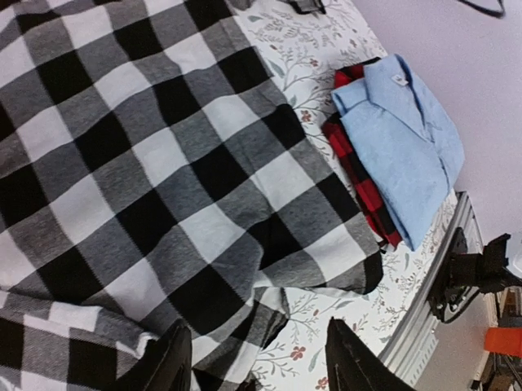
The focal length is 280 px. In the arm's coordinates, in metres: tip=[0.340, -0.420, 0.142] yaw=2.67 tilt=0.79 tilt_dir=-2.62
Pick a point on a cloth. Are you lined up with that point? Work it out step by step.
Cloth: at (403, 134)
Spot straight below the gripper: (189, 290)
Offset right in the image ≈ 0.243 m
Offset up in the image ≈ 0.160 m
Image right, in the arm's axes = (cos(yaw), sin(yaw)) = (cos(2.67), sin(2.67)) = (-0.891, 0.454)
Image up, in the arm's axes = (-sin(yaw), cos(yaw)) = (-0.454, -0.891)
Move = offset right · image right + offset up · image up = 0.243 · (-0.891, 0.454) + 0.160 · (-0.454, -0.891) = (-0.289, -0.032) m
New position = tip + move = (0.340, -0.420) + (-0.289, -0.032) = (0.051, -0.452) m
Distance to move = √((-0.289)² + (-0.032)²) = 0.291 m
Lined up (within 0.02 m)? 0.291 ≥ 0.02, so no
